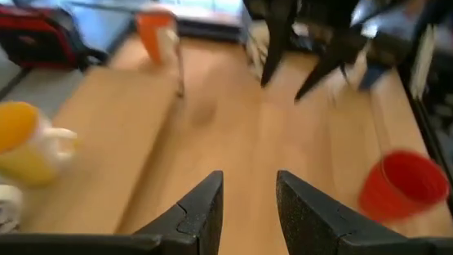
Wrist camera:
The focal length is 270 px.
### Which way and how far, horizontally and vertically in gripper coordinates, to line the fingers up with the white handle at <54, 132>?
left: 233 millimetres / down: 59 millimetres

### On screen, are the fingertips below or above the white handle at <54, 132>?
below

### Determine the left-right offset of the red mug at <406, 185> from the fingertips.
right: 262 millimetres

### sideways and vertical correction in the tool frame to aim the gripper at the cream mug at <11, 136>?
left: 299 millimetres / down: 68 millimetres

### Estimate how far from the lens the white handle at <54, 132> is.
341 millimetres

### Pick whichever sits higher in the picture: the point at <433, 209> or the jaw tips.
the jaw tips

